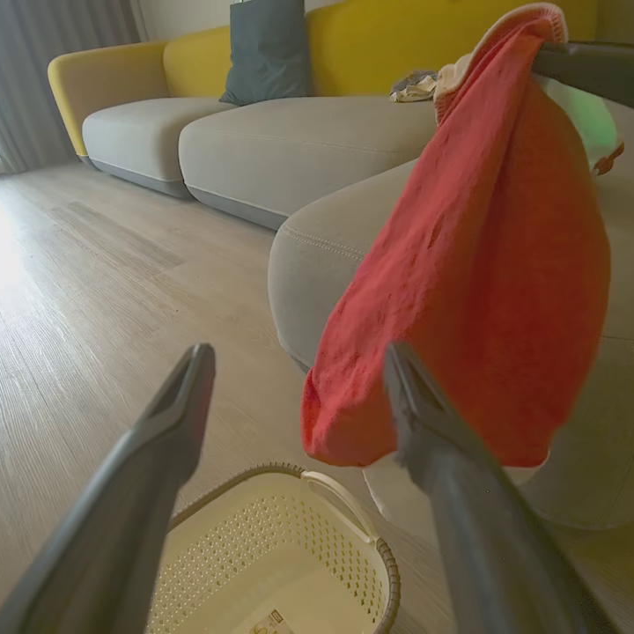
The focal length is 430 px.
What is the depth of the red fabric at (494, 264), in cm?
23.0
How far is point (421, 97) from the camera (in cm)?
121.1
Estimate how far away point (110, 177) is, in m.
2.51
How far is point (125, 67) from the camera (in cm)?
246.7
